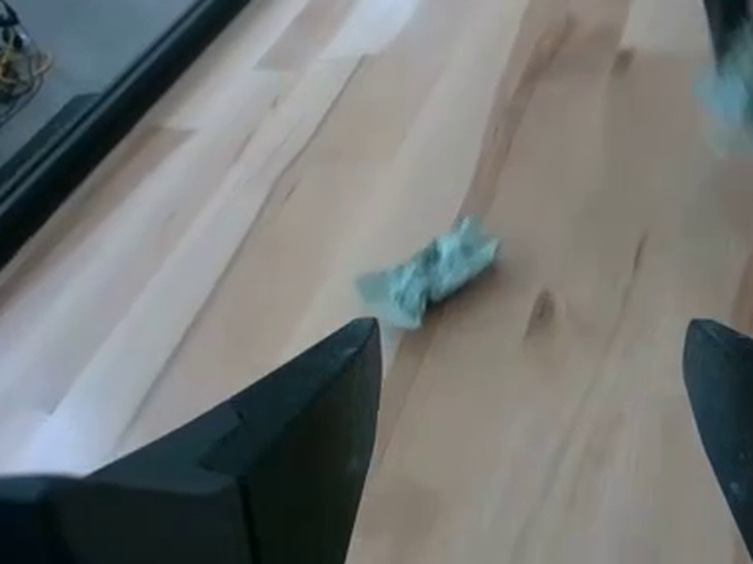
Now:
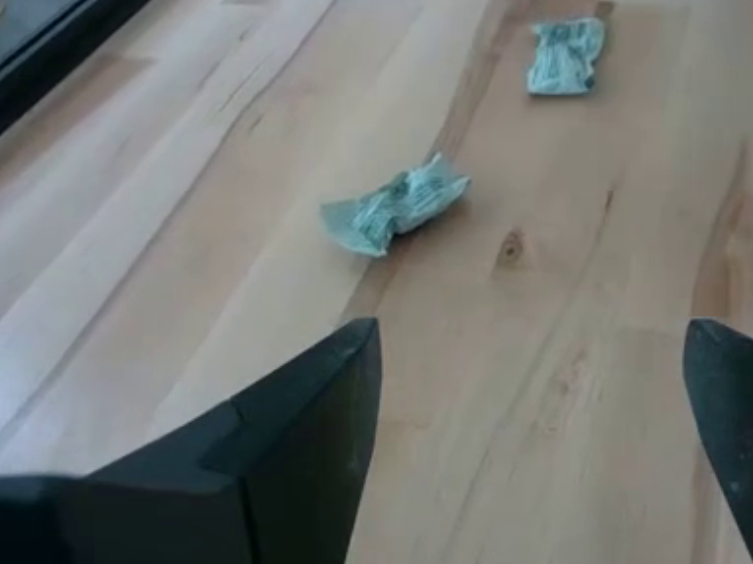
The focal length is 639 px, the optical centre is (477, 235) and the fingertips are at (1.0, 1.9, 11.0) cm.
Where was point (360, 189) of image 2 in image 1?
[394, 259]
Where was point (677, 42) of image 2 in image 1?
[697, 89]
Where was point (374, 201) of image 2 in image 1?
[408, 270]
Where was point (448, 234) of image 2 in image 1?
[481, 300]
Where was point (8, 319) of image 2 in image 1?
[70, 398]
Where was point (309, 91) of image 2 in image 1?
[339, 158]
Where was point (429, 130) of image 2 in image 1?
[456, 194]
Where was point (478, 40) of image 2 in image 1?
[501, 96]
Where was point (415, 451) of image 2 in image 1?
[459, 522]
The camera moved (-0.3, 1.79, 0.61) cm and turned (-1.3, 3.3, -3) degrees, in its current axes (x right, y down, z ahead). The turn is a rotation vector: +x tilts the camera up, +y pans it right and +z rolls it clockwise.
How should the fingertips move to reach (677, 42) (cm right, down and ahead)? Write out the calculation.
Same point in image 1: (697, 89)
Lens distortion: small
With the camera's turn undone = (697, 89) rotated by (1.3, -3.3, 3) degrees = (665, 87)
Shift in y = 87 − 42 = 45 px
Pixels from centre = 87 − 235 = -148 px
Depth = (focal length × move down − pixels from centre × move ahead) / shift = (639 × 1.79 − (-148) × 0.61) / 45 = (1143.81 − (-90.28)) / 45 = 1234.09 / 45 = 27.4 cm
Right of the camera = (x − centre x) × depth / focal length = (677 − 477) × 27.4 / 639 = 8.6 cm
Down from the camera = (y − centre y) × depth / focal length = (42 − 235) × 27.4 / 639 = -8.3 cm
From the fingertips = (right, down, depth) − fingertips = (8.6, -8.3, 27.4) − (1.0, 1.9, 11.0) = (7.6, -10.2, 16.4) cm
Between the fingers? no
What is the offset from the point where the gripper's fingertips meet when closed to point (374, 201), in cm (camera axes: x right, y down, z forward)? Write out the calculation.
Same point in image 1: (408, 270)
Lens distortion: small
With the camera's turn undone = (408, 270) rotated by (1.3, -3.3, 3) degrees = (369, 251)
Shift in y = 251 − 201 = 50 px
Pixels from centre = 251 − 235 = 16 px
Depth = (focal length × move down − pixels from centre × move ahead) / shift = (639 × 1.79 − 16 × 0.61) / 50 = (1143.81 − 9.76) / 50 = 1134.05 / 50 = 22.7 cm
Right of the camera = (x − centre x) × depth / focal length = (374 − 477) × 22.7 / 639 = -3.7 cm
Down from the camera = (y − centre y) × depth / focal length = (201 − 235) × 22.7 / 639 = -1.2 cm
From the fingertips = (right, down, depth) − fingertips = (-3.7, -1.2, 22.7) − (1.0, 1.9, 11.0) = (-4.7, -3.1, 11.7) cm
Between the fingers? no
